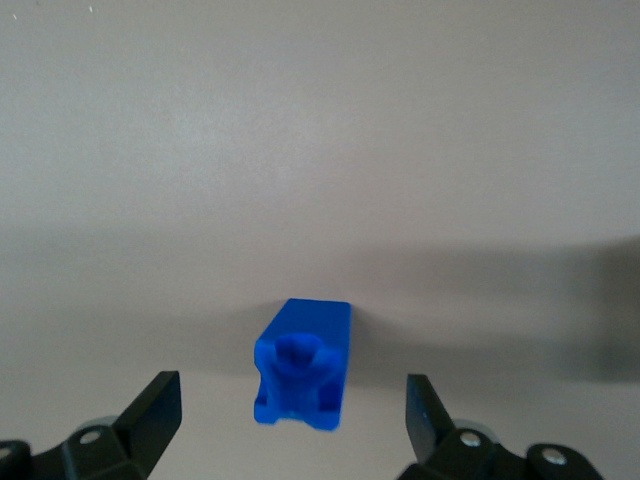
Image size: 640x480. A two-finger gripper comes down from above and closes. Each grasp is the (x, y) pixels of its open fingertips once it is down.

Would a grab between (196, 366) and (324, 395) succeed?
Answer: No

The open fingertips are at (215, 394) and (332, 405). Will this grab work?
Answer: No

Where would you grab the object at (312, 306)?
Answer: [[246, 358], [367, 366]]

